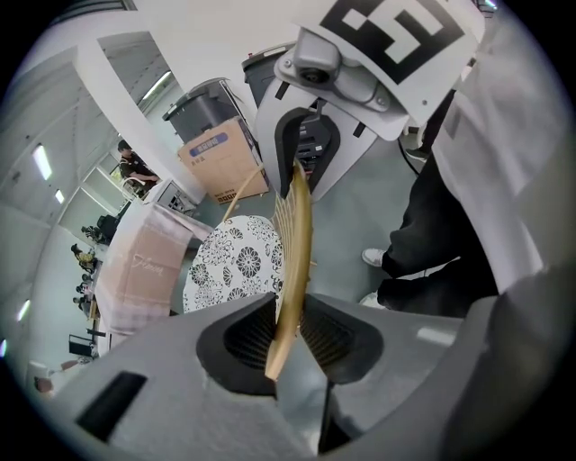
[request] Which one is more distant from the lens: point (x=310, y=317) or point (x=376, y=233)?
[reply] point (x=376, y=233)
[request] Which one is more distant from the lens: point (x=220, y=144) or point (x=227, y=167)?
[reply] point (x=227, y=167)
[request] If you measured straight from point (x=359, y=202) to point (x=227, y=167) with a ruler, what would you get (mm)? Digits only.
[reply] 1115
